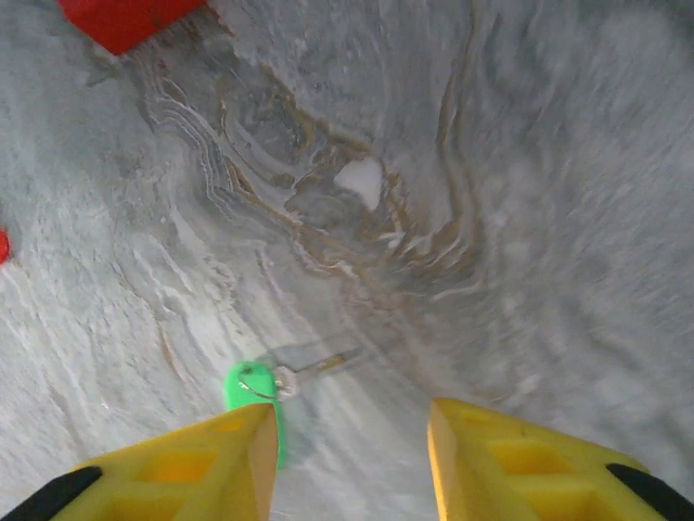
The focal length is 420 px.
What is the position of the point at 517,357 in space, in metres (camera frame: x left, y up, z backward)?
(-0.067, -0.038, -0.167)

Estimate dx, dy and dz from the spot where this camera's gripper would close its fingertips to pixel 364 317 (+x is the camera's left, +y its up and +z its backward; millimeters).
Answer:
(-6, 12, -81)

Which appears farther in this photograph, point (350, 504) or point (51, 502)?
point (350, 504)

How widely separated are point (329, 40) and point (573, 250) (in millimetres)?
133

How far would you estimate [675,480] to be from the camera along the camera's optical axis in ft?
0.52

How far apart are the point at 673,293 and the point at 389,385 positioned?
0.378 feet

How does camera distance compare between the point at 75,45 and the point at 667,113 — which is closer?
the point at 667,113

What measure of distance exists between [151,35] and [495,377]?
0.21 m

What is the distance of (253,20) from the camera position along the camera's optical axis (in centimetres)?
18.4

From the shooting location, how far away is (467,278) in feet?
0.56

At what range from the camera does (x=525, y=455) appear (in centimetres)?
7.2

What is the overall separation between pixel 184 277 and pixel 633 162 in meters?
0.19

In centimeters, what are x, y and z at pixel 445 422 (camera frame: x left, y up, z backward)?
(-1.8, -3.0, -7.8)

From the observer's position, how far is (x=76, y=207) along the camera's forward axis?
0.629 feet

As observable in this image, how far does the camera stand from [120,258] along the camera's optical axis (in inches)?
7.41

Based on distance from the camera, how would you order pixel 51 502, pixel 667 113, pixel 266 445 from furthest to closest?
pixel 667 113, pixel 266 445, pixel 51 502

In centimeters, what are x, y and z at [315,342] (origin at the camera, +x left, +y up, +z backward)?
(1.4, -3.4, -17.7)

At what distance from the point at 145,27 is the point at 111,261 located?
0.340ft

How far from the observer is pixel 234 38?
185 mm

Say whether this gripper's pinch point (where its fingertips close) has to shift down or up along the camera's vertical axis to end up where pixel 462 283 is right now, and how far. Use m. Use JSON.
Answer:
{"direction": "up", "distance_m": 0.026}

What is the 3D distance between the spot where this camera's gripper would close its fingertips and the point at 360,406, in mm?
84

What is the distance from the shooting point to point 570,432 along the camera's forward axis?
6.45 inches

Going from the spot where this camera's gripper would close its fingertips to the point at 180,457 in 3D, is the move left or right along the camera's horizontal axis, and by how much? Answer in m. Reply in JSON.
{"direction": "left", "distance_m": 0.030}

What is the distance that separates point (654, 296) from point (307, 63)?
169 millimetres

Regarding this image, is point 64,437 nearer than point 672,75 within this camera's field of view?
No

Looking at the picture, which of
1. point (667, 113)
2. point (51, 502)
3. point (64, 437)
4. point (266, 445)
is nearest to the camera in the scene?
point (51, 502)

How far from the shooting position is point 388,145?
17.6cm
